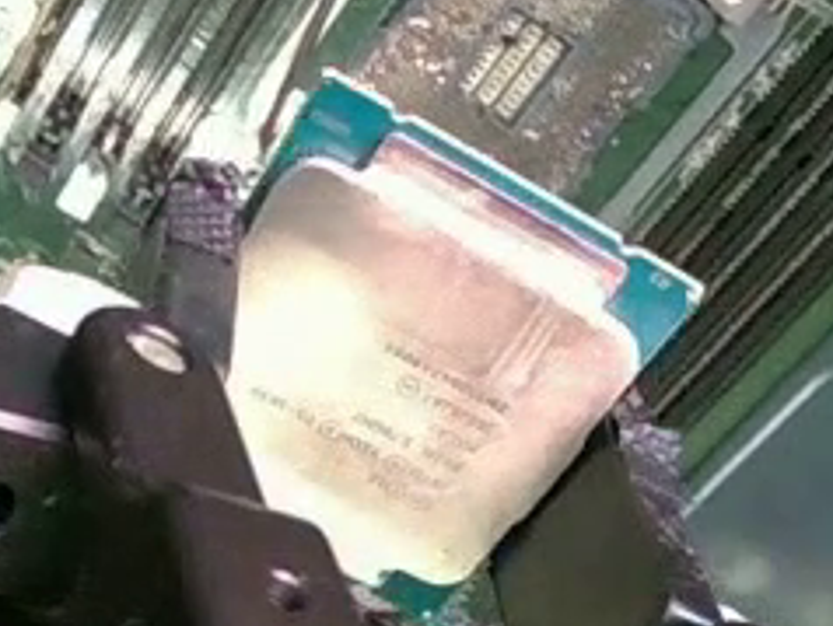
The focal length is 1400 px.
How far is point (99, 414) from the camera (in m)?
0.10
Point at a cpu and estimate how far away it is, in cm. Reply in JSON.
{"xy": [453, 323], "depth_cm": 14.0}
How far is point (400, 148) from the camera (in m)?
0.14
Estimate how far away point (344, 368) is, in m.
0.14
